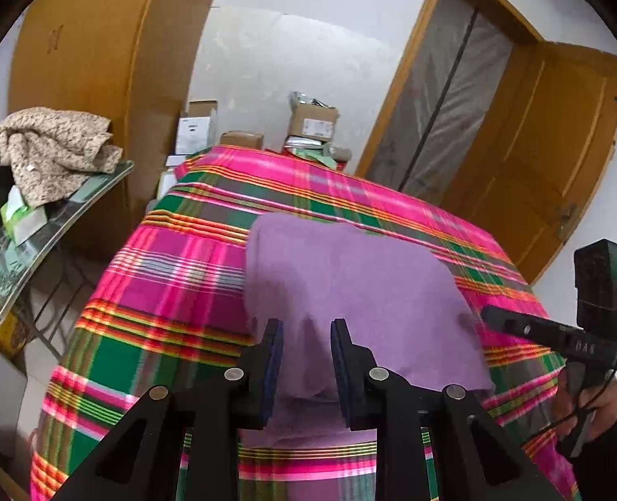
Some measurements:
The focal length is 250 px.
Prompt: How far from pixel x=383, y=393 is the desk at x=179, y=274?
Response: roughly 19.3 cm

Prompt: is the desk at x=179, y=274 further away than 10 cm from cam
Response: yes

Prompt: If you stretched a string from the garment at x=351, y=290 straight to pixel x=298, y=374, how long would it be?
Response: roughly 8.1 cm

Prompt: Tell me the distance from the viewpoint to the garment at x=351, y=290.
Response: roughly 18.8 cm

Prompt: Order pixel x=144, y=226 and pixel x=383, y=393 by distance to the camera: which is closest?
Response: pixel x=383, y=393

